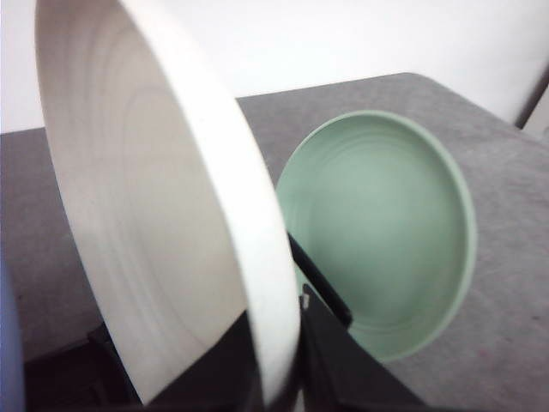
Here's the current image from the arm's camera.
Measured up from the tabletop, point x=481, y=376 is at 0.0 cm.
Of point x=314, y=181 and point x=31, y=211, point x=314, y=181 is higher.
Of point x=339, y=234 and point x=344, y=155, point x=344, y=155 is higher.
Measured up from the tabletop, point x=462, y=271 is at 13.8 cm.
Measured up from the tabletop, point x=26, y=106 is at 3.6 cm.
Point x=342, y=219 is 8.8 cm above the tabletop.
